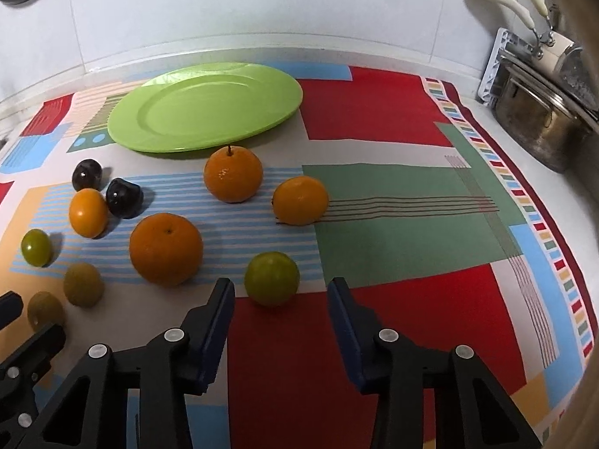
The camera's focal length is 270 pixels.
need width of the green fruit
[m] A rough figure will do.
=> 0.03 m
